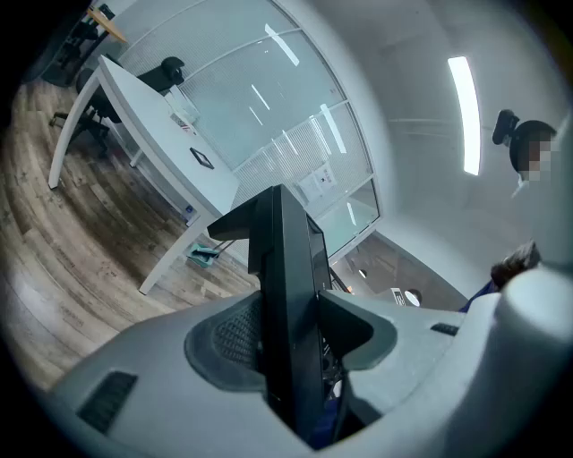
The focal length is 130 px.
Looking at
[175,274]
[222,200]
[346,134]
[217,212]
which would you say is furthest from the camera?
[346,134]

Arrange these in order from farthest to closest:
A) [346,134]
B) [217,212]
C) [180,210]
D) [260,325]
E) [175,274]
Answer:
[346,134], [180,210], [175,274], [217,212], [260,325]

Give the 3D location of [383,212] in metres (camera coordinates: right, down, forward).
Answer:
(1.793, -0.276, 2.220)

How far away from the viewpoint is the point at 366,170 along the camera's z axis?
1741mm

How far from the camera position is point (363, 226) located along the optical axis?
2381mm

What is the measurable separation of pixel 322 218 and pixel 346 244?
85.9 centimetres

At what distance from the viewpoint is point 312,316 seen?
102 millimetres

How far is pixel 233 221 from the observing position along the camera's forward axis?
14.0cm

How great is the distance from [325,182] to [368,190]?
0.944 m

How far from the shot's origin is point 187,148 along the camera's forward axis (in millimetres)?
527

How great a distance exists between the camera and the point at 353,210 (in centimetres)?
213.9

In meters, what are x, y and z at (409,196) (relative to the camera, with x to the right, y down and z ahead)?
(2.309, -0.586, 2.023)

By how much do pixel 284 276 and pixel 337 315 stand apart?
1.91 inches

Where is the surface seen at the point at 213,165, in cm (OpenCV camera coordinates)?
(-49.9, -42.0, 79.9)

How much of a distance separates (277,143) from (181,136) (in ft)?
3.168

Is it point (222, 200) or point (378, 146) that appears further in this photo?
point (378, 146)

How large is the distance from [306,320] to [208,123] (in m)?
1.598

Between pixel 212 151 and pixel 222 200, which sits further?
pixel 212 151

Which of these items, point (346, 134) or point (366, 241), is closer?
point (346, 134)

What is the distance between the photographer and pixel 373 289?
4.577 meters

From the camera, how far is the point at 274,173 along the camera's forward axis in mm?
1422

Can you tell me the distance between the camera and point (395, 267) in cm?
328.6

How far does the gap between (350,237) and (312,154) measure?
166.7cm
